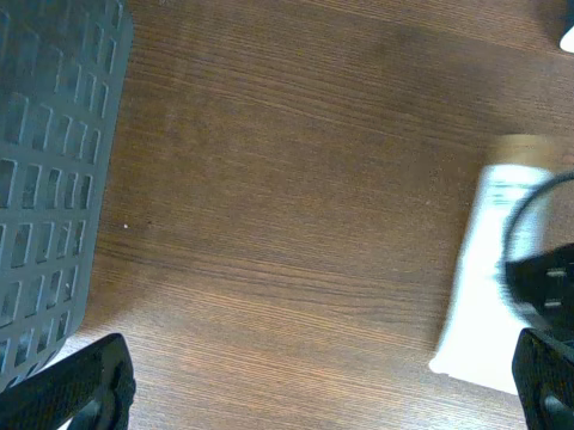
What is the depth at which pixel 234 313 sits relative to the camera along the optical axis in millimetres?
360

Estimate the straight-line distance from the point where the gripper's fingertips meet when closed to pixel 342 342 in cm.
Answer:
27.3

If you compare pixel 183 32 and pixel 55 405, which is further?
pixel 183 32

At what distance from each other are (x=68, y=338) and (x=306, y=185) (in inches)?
10.13

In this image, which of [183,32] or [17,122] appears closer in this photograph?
[17,122]

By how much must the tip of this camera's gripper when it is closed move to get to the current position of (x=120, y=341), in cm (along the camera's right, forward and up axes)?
(-4.9, 0.5, 0.3)

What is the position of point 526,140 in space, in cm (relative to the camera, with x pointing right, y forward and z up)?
(22.4, 34.1, 7.0)

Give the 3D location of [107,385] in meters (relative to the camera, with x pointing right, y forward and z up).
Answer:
(-0.041, 0.093, -0.039)

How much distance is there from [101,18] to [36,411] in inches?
12.14

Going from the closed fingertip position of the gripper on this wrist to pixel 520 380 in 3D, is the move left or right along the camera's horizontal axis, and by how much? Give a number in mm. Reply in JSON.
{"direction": "right", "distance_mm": 45}

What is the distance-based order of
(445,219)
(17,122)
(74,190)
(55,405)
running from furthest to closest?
(445,219), (74,190), (17,122), (55,405)

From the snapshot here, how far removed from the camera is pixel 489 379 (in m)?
0.341

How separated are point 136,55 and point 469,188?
12.99 inches

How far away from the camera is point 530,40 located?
0.342 meters

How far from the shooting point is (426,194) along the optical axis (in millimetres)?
347

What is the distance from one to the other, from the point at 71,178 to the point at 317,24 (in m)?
0.246

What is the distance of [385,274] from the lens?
1.146ft

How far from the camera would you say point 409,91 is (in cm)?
35.0

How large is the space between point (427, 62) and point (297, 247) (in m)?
0.210

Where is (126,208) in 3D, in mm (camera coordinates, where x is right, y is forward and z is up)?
(-145, 368, 6)

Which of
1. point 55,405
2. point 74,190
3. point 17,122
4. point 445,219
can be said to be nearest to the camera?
point 55,405

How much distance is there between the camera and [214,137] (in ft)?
1.191

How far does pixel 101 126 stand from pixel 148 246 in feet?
0.363

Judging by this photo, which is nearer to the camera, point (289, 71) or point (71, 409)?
point (71, 409)

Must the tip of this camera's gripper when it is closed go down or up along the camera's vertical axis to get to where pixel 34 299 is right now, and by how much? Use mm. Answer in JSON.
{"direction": "down", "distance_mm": 23}

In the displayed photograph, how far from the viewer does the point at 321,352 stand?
0.353 metres

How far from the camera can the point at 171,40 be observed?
36.8 centimetres
